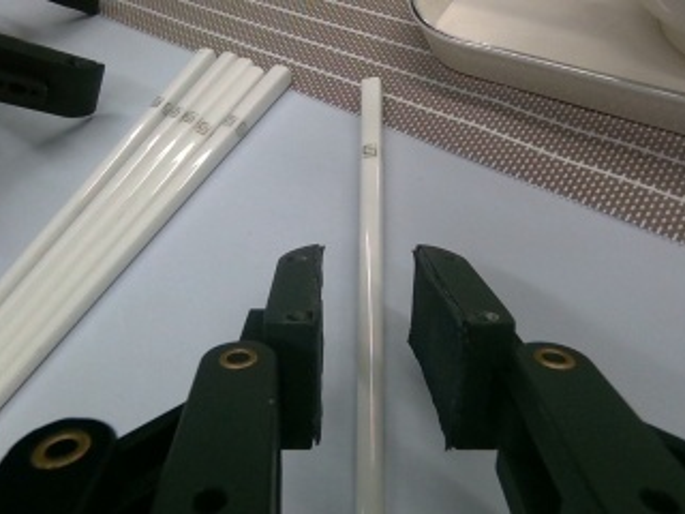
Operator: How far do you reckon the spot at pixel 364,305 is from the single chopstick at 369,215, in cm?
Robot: 2.8 cm
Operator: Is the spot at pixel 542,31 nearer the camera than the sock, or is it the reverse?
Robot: not in view
